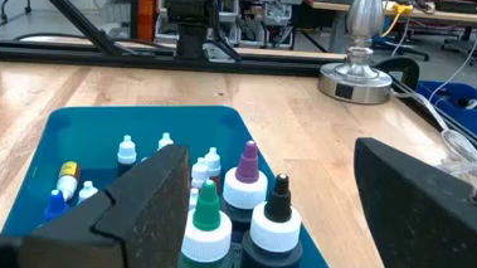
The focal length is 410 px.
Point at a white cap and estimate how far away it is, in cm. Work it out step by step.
Location: (276, 237)
Endpoints: (250, 223), (299, 232)
Apparent size = √((299 − 250)² + (232 − 223)²) = 50 px
Physical size ≈ 2.6 cm
Depth = focal length × physical size / apparent size = 410 × 2.6 / 50 = 21.3 cm
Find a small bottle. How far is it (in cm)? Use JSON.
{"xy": [127, 155], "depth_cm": 38.2}
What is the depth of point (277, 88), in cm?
71.6
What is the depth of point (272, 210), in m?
0.220
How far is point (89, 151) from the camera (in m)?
0.394
